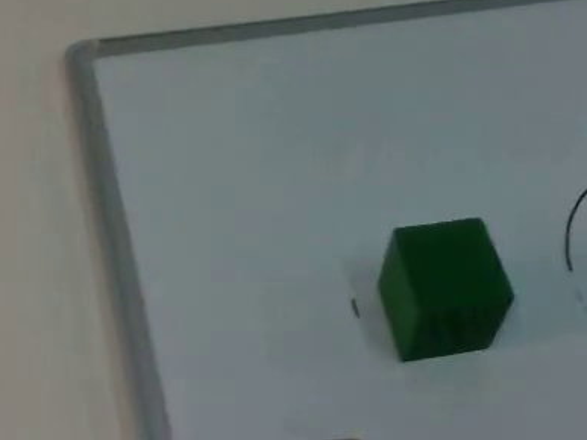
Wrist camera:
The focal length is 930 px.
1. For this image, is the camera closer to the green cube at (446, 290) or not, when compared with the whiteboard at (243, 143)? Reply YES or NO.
YES
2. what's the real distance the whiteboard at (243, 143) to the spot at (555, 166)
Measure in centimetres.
19.1
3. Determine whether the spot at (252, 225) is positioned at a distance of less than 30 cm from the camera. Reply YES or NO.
NO
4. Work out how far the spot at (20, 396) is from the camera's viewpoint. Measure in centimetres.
44.2
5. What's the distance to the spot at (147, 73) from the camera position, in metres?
0.591
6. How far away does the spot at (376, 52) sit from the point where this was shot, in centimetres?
62.2
